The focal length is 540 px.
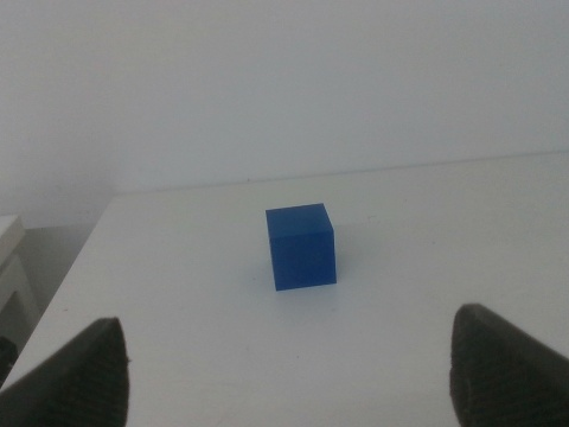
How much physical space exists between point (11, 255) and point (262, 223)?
0.947 feet

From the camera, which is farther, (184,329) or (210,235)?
(210,235)

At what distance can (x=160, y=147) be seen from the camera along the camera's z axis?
61.9cm

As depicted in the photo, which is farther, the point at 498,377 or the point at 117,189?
the point at 117,189

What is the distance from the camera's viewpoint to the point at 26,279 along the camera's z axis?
0.630 metres

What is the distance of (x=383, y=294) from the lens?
0.428 m

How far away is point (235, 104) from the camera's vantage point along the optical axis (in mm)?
600

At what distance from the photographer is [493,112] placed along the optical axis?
24.48 inches

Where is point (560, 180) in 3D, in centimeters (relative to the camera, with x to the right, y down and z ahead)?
(29.0, -3.4, 57.4)

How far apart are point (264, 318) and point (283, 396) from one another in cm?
8.1

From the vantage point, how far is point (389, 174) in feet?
2.070

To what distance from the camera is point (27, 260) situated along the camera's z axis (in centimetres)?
67.7

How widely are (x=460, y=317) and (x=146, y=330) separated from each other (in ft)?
1.122

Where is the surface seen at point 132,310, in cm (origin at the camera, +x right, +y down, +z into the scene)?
(-12.5, 7.9, 44.0)

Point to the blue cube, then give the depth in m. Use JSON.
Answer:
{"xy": [299, 247], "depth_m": 0.419}

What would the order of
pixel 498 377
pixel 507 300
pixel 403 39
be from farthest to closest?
pixel 403 39, pixel 507 300, pixel 498 377

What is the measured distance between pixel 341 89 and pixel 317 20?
0.258 ft

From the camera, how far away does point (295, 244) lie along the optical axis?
41.7 centimetres
